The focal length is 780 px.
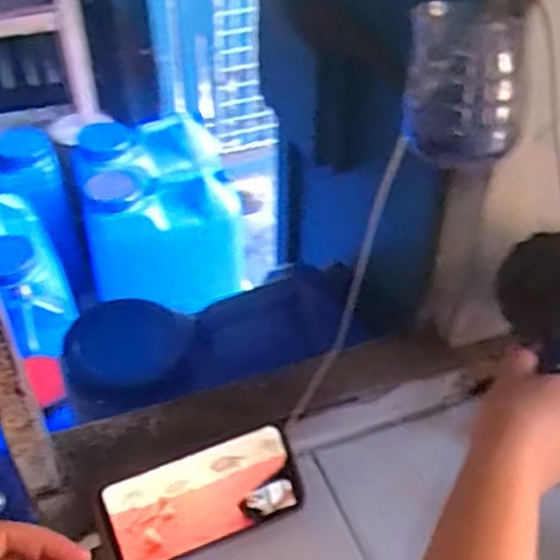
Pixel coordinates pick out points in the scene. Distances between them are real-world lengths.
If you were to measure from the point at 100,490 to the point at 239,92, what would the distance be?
4.893 feet

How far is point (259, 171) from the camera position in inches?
81.70

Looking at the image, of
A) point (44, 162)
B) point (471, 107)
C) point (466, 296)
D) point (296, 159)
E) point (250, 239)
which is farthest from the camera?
point (250, 239)

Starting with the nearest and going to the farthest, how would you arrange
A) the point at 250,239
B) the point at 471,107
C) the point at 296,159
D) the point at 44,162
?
the point at 471,107
the point at 296,159
the point at 44,162
the point at 250,239

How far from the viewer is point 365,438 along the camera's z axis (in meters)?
0.690

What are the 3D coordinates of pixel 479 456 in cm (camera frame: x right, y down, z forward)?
(11.7, 10.3, 44.8)

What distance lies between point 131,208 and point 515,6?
3.581 ft

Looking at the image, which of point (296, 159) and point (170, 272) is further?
point (170, 272)

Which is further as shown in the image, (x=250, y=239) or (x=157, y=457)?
(x=250, y=239)

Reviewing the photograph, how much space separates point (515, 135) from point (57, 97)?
1.676m

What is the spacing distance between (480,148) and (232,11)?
4.586 feet

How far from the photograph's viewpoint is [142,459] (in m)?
0.606

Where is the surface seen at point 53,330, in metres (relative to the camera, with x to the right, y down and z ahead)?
(-0.382, 0.085, 1.314)

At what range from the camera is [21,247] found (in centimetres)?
139.7

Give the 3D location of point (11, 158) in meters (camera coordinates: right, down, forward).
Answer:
(-0.522, -0.236, 1.527)

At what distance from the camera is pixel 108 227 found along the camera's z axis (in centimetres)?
151.5

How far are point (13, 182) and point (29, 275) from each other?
31.1 cm

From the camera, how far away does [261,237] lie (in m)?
2.134

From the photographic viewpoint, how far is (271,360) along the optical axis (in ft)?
2.280

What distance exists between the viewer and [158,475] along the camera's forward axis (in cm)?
60.0

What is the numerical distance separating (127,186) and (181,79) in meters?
1.144

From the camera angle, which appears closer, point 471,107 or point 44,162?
point 471,107

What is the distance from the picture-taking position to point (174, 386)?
2.261ft
